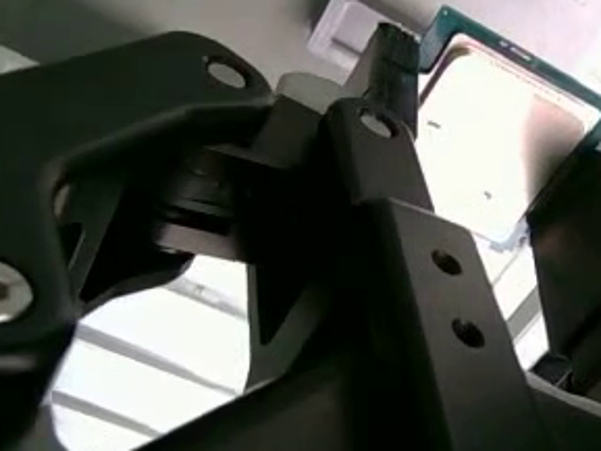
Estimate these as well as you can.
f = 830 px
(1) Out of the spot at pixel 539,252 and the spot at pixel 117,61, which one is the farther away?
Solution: The spot at pixel 539,252.
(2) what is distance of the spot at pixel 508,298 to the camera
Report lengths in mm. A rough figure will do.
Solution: 296 millimetres.
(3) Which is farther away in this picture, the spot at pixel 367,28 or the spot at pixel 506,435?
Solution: The spot at pixel 367,28.
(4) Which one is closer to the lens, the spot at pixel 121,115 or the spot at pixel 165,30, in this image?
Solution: The spot at pixel 121,115.
